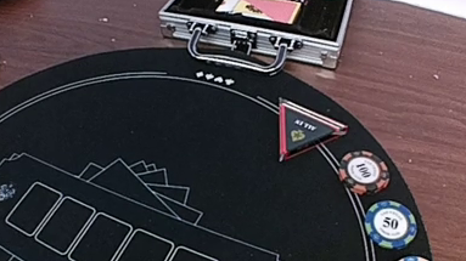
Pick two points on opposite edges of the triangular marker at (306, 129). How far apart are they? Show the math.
Physical span ≈ 6.1 cm
Endpoints: (280, 130), (347, 128)
Span in pixels = √((347 − 280)² + (130 − 128)²) = 67 px
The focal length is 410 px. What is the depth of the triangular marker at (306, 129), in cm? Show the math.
Depth = focal length × physical span ÷ span in pixels = 410 × 6.1 ÷ 67 = 37.3 cm
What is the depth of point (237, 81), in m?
0.410
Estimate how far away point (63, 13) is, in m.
0.539
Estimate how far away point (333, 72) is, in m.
0.420
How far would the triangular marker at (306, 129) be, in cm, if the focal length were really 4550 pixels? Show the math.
Depth = focal length × physical span ÷ span in pixels = 4550 × 6.1 ÷ 67 = 414.3 cm
